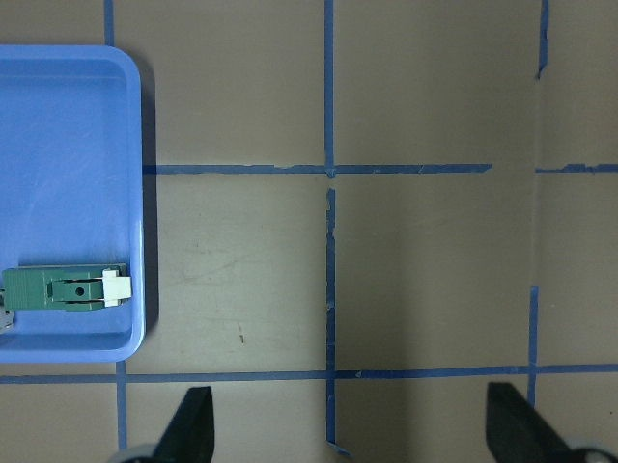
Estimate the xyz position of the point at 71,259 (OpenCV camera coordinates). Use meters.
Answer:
(-0.270, 0.033, 0.499)

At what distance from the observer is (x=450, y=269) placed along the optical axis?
1.705ft

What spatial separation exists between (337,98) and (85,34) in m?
0.28

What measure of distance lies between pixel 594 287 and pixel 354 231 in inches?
11.61

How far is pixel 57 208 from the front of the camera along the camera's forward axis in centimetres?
49.4

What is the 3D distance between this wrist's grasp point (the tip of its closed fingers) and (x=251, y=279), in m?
0.36

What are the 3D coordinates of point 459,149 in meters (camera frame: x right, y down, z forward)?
(0.167, -0.092, 0.510)

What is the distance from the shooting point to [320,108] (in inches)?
19.67

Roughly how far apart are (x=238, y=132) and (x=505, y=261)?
34.2cm

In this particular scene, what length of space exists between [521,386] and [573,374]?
0.06m

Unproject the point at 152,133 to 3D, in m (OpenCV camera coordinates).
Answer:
(-0.178, -0.108, 0.494)

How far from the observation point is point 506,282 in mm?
524

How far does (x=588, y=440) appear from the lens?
1.781 feet

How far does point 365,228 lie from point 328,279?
0.238ft

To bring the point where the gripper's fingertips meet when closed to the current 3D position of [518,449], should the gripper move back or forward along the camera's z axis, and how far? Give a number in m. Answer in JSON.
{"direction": "back", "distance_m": 0.038}

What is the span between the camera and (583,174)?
0.52 m

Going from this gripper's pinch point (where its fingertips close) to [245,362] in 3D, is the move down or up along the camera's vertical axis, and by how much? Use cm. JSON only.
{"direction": "down", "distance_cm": 9.4}

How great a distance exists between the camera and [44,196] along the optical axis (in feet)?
1.61

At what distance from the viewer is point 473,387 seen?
1.743 ft

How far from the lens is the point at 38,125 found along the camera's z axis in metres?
0.49

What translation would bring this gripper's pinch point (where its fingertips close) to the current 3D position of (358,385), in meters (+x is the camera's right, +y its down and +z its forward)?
(0.042, 0.124, 0.364)

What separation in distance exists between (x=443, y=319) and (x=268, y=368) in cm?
21.2
